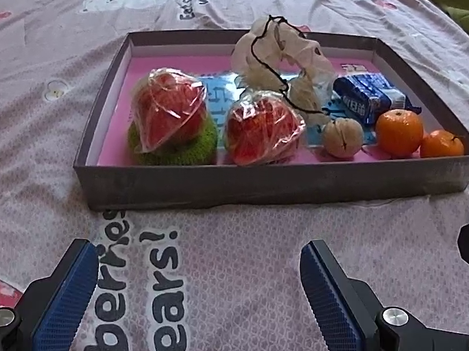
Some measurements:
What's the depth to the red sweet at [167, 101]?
21.6 centimeters
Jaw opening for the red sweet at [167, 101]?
4.7 centimeters
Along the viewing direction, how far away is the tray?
21.0 centimeters
